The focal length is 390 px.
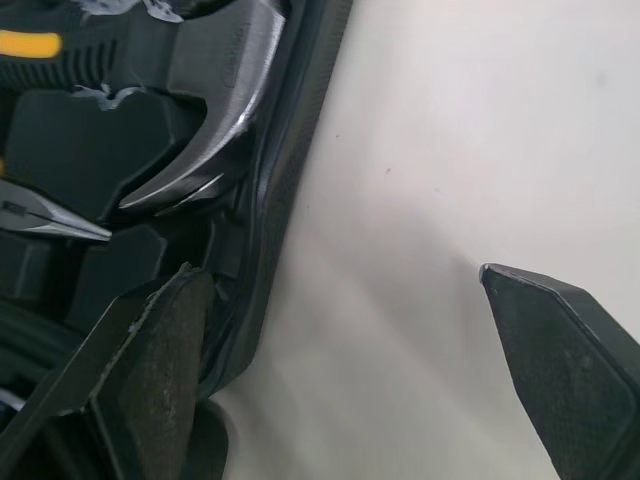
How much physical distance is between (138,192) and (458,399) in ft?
0.351

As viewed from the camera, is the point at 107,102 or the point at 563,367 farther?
the point at 107,102

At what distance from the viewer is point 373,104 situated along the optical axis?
130 millimetres

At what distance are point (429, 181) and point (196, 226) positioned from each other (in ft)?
0.233

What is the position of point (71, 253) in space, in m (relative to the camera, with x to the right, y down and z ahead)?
(-0.076, 0.004, 0.120)

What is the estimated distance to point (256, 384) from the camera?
0.450 feet

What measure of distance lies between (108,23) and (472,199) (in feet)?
0.415

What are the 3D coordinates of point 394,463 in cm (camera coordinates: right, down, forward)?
(2.2, 6.8, 11.9)

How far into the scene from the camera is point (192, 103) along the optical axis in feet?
0.363

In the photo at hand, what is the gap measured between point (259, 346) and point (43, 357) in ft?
0.219

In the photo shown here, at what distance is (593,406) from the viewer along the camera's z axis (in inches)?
2.44

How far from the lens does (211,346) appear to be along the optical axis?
114mm

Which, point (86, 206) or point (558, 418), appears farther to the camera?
point (86, 206)

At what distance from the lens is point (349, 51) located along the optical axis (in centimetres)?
13.4

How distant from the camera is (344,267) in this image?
0.423ft

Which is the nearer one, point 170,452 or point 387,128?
point 170,452

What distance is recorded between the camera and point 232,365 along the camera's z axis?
117mm

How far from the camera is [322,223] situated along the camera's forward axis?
0.435ft

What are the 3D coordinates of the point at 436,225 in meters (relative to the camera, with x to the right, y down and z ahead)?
(0.035, -0.005, 0.120)

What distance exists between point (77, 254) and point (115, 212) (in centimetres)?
2.3

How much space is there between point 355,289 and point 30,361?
10.8cm
